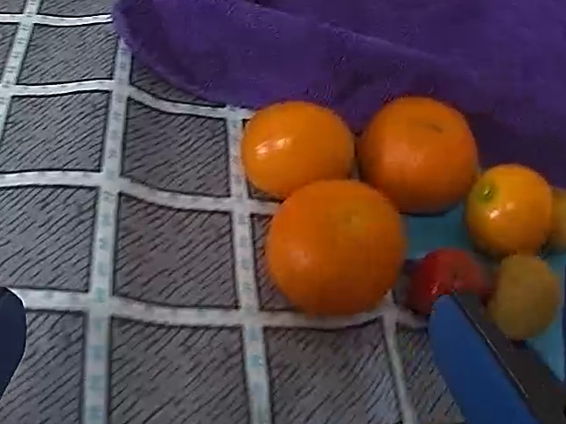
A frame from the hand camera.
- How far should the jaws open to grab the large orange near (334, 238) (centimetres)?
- about 3.9 cm
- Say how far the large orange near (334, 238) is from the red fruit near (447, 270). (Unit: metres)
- about 0.040 m
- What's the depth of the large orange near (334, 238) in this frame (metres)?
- about 0.139 m
